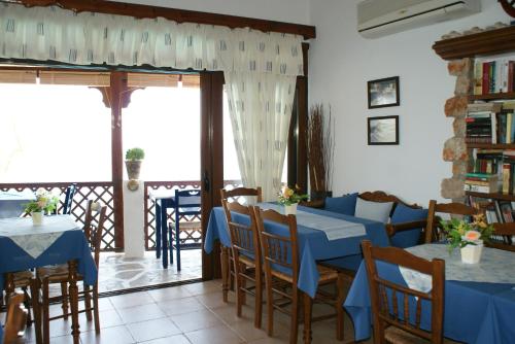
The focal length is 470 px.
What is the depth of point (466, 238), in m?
2.240
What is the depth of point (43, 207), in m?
3.314
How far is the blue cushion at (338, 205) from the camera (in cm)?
413.1
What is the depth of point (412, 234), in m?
3.439
